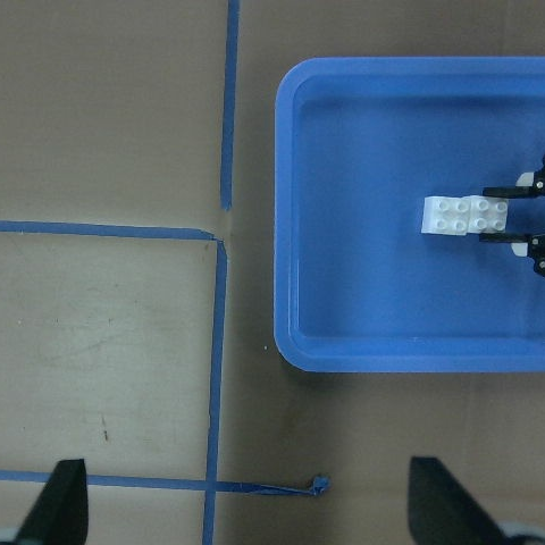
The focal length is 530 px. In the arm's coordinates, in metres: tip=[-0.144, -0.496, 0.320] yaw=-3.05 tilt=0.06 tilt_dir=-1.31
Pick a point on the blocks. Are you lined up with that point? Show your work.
Blocks: at (466, 216)
Going straight down, the gripper lands at: (229, 318)
Gap right in the image ≈ 0.205 m
Gap up in the image ≈ 0.088 m
Image right, in the arm's axes = (cos(yaw), sin(yaw)) = (cos(-3.05), sin(-3.05)) = (-0.996, -0.091)
Image up, in the arm's axes = (-sin(yaw), cos(yaw)) = (0.091, -0.996)
Move = gap right × image right + gap up × image up = 0.205 × (-0.996, -0.091) + 0.088 × (0.091, -0.996) = (-0.196, -0.106) m
Goal = tip + move = (-0.144, -0.496) + (-0.196, -0.106) = (-0.340, -0.602) m
Distance to move = √((-0.196)² + (-0.106)²) = 0.223 m
Lined up (within 0.02 m)? 0.223 ≥ 0.02, so no
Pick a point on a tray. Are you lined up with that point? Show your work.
Tray: at (366, 295)
Going straight down, the gripper lands at: (229, 318)
Gap right in the image ≈ 0.125 m
Gap up in the image ≈ 0.019 m
Image right, in the arm's axes = (cos(yaw), sin(yaw)) = (cos(-3.05), sin(-3.05)) = (-0.996, -0.091)
Image up, in the arm's axes = (-sin(yaw), cos(yaw)) = (0.091, -0.996)
Move = gap right × image right + gap up × image up = 0.125 × (-0.996, -0.091) + 0.019 × (0.091, -0.996) = (-0.123, -0.030) m
Goal = tip + move = (-0.144, -0.496) + (-0.123, -0.030) = (-0.267, -0.526) m
Distance to move = √((-0.123)² + (-0.030)²) = 0.127 m
Lined up (within 0.02 m)? 0.127 ≥ 0.02, so no
